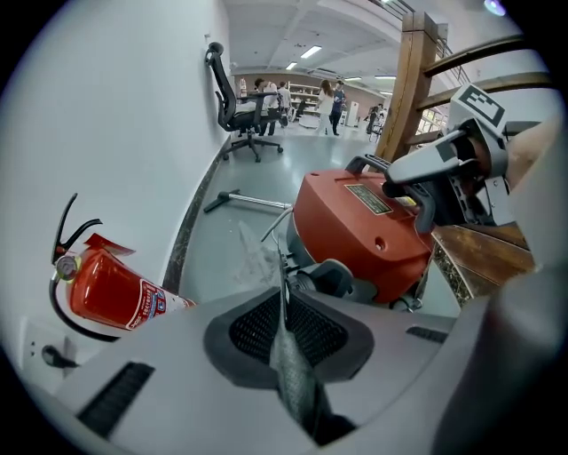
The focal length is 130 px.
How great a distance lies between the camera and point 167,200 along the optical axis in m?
0.460

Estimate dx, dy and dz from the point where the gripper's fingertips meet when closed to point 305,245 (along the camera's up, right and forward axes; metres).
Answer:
(0.027, 0.020, 0.057)

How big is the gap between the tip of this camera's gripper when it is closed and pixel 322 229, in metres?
0.064

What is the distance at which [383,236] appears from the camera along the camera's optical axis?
0.105m

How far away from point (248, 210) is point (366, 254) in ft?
2.362

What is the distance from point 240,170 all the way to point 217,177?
21.2 cm

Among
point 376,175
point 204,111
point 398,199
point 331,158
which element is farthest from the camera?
point 331,158

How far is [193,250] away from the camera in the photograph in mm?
564

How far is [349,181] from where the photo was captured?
0.561 feet

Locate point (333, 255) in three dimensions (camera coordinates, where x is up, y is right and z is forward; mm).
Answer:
(-30, 49, 127)

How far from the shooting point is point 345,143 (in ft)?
7.194

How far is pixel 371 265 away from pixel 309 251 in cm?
7.4

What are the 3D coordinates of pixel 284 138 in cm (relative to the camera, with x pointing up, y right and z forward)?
(147.4, 0.7, 202.8)

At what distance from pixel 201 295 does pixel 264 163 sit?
1.232m

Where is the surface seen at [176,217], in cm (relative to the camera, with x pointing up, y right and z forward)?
(3.7, -49.9, 52.0)

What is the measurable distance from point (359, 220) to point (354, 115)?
501.0cm

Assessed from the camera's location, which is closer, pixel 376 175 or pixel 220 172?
pixel 376 175

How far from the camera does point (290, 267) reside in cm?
19.5

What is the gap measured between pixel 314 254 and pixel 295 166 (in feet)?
4.090

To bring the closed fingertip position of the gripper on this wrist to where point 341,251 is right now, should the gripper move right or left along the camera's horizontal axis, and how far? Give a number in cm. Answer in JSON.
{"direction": "right", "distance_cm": 4.5}

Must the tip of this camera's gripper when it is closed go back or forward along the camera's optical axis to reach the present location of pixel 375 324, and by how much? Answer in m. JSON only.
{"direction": "back", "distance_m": 0.065}

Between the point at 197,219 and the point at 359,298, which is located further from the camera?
the point at 197,219

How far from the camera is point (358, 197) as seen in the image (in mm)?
146

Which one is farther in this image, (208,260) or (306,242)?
(208,260)

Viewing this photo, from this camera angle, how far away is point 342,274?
0.088m

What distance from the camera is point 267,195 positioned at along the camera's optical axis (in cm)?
89.3

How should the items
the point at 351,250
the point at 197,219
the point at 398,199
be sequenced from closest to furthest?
the point at 351,250 → the point at 398,199 → the point at 197,219
